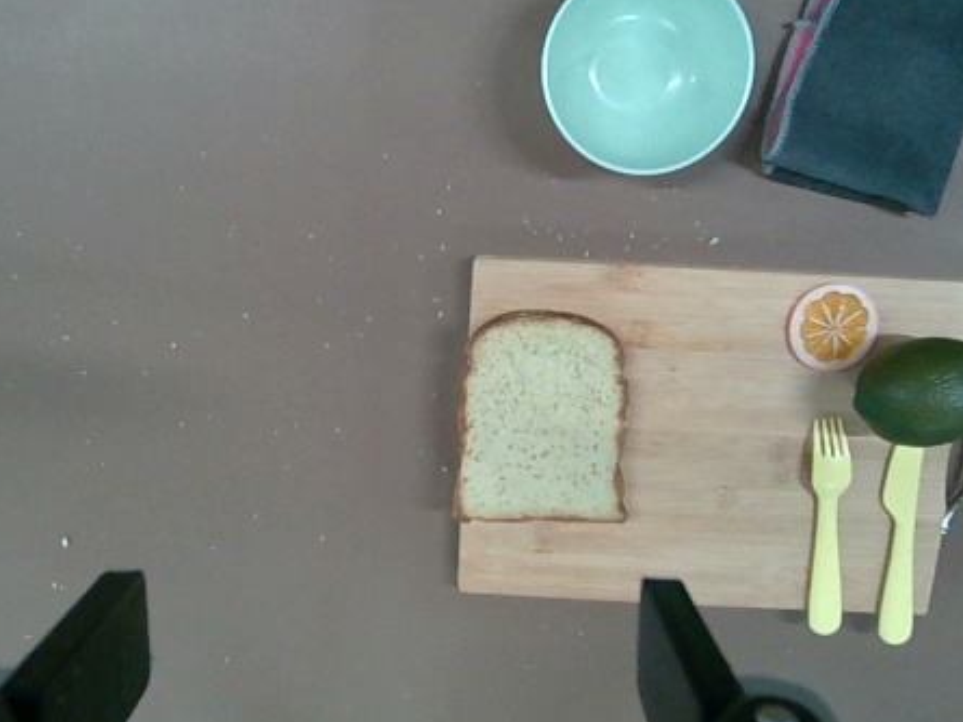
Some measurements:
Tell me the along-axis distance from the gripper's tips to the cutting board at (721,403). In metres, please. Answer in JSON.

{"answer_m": 0.380}

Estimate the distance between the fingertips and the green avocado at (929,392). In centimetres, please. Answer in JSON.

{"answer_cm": 43.1}

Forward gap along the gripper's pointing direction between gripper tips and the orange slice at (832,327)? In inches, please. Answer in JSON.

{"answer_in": 14.6}

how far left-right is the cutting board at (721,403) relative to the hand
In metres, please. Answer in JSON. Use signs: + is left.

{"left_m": -0.189}

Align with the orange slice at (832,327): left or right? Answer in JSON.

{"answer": "right"}

